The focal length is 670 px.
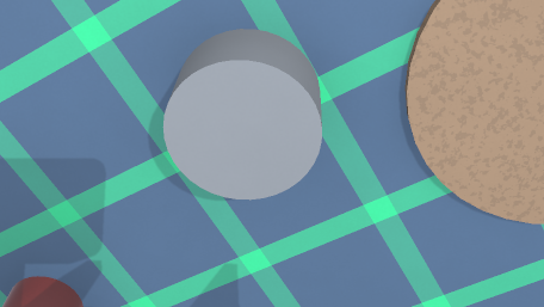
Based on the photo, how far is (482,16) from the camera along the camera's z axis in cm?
18.8

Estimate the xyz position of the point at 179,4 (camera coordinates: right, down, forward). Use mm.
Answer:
(-27, -44, 194)

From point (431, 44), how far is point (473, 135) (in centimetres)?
3.4

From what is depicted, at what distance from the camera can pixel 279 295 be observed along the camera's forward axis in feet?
0.820

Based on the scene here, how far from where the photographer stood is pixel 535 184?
0.216 metres

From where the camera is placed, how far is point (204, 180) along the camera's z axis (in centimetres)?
19.7

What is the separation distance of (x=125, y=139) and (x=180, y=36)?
0.041 meters

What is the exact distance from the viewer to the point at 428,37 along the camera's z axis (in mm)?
192

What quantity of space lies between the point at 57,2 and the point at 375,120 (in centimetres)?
10.3

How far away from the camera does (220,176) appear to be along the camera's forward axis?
19.6 cm

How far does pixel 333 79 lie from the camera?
0.670 ft

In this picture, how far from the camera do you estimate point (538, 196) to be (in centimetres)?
21.8

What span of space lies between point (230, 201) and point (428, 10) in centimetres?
9.1

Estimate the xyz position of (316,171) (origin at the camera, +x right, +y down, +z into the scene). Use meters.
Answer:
(0.015, 0.006, 0.222)
